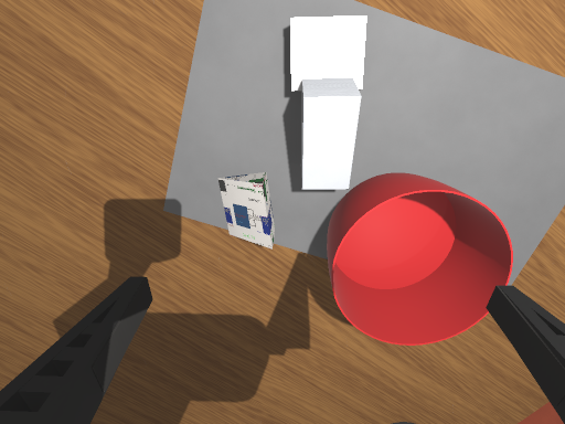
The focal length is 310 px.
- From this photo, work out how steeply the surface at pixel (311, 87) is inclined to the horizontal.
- 69°
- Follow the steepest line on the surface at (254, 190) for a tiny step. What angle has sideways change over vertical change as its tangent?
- 47°
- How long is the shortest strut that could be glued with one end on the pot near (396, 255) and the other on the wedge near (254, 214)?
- 5.2 cm
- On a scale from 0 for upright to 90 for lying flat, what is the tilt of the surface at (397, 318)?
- 3°
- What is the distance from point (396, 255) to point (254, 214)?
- 16.5 cm
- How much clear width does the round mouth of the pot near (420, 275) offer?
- 14.4 cm
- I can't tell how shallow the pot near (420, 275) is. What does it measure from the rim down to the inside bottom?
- 8.0 cm
